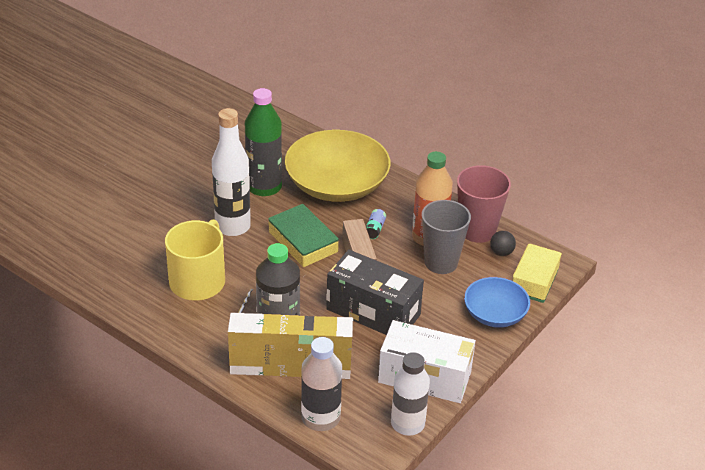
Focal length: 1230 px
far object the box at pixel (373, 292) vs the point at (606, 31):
the point at (606, 31)
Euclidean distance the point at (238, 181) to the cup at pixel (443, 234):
1 foot
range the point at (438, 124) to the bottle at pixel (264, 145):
5 feet
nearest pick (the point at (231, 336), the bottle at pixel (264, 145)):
the point at (231, 336)
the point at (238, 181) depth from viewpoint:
7 feet
